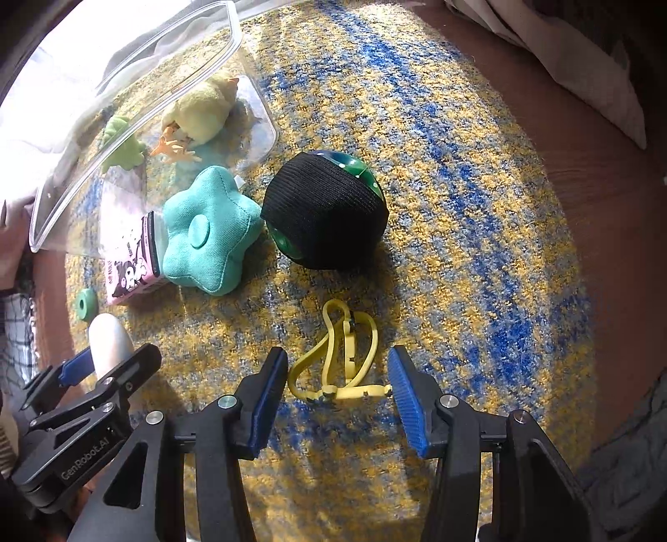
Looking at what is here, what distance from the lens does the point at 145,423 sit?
58 mm

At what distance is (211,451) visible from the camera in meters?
0.053

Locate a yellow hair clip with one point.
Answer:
[338,355]

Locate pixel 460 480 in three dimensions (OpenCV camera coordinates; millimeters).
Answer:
(32, 51, 44)

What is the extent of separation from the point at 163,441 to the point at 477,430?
3.77 inches

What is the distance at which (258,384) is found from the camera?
0.290 ft

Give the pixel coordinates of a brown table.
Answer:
(584, 167)

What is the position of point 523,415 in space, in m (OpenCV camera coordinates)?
(0.064, 0.046, 0.060)

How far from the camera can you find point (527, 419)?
58mm

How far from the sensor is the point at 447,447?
0.191 feet

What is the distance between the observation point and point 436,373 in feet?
0.452

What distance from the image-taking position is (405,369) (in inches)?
3.78

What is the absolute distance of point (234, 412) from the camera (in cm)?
7.0
